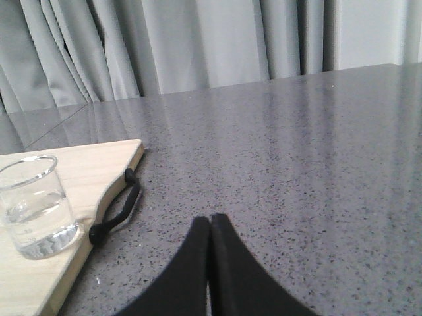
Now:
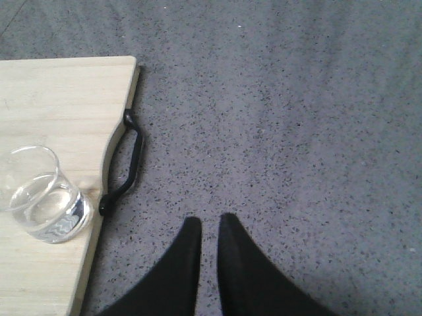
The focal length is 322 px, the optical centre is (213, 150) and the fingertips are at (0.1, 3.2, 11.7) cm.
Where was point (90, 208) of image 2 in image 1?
[80, 231]
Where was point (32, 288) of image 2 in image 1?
[5, 296]
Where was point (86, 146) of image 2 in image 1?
[87, 191]
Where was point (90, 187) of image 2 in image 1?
[84, 217]
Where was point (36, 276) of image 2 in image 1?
[12, 286]
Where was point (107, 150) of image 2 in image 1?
[105, 193]
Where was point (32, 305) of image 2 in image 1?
[2, 309]
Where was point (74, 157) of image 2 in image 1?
[75, 199]
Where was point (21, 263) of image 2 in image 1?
[0, 277]
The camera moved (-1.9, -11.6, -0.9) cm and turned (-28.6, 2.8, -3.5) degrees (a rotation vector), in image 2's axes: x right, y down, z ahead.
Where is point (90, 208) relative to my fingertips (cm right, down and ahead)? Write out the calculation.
In image 1: (80, 231)
Lens distortion: small
With the camera's turn undone = (80, 231) rotated by (28.6, -2.8, 3.5) degrees = (60, 58)
Disparity in y = 58 - 208 = -150 px
Pixels from centre = 58 - 150 = -92 px
Depth = (focal length · move down - pixels from centre · move ahead) / disparity = (322 · (-11.6) - (-92) · (-0.9)) / (-150) = (-3735.2 - 82.8) / (-150) = -3818 / (-150) = 25.5 cm
Right of the camera = (x - centre x) · depth / focal length = (90 - 213) · 25.5 / 322 = -9.7 cm
Down from the camera = (y - centre y) · depth / focal length = (208 - 150) · 25.5 / 322 = 4.6 cm
Offset = (right, down, depth) - fingertips = (-9.7, 4.6, 25.5) - (0.1, 3.2, 11.7) = (-9.8, 1.4, 13.8) cm
Between the fingers? no
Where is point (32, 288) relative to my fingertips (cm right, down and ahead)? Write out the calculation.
In image 1: (5, 296)
Lens distortion: small
With the camera's turn undone = (5, 296) rotated by (28.6, -2.8, 3.5) degrees = (-3, 116)
Disparity in y = 116 - 288 = -172 px
Pixels from centre = 116 - 150 = -34 px
Depth = (focal length · move down - pixels from centre · move ahead) / disparity = (322 · (-11.6) - (-34) · (-0.9)) / (-172) = (-3735.2 - 30.6) / (-172) = -3765.8 / (-172) = 21.9 cm
Right of the camera = (x - centre x) · depth / focal length = (32 - 213) · 21.9 / 322 = -12.3 cm
Down from the camera = (y - centre y) · depth / focal length = (288 - 150) · 21.9 / 322 = 9.4 cm
Offset = (right, down, depth) - fingertips = (-12.3, 9.4, 21.9) - (0.1, 3.2, 11.7) = (-12.4, 6.2, 10.2) cm
Between the fingers? no
